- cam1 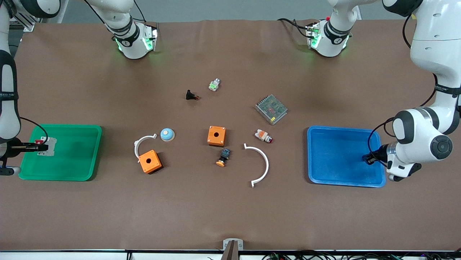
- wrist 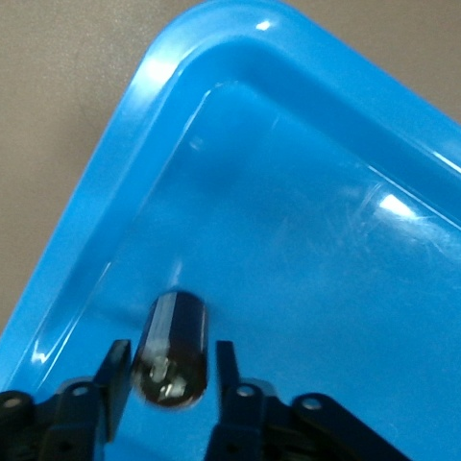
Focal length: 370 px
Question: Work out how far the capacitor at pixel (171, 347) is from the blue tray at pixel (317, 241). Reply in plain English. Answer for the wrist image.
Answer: I get 3.2 inches.

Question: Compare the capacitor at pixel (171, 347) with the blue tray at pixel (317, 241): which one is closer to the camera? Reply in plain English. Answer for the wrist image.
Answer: Closer: the capacitor

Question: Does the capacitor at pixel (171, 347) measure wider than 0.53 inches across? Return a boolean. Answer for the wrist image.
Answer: True

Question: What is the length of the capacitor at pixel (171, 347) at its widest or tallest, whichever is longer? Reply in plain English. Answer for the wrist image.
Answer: Best guess, 2.1 inches.

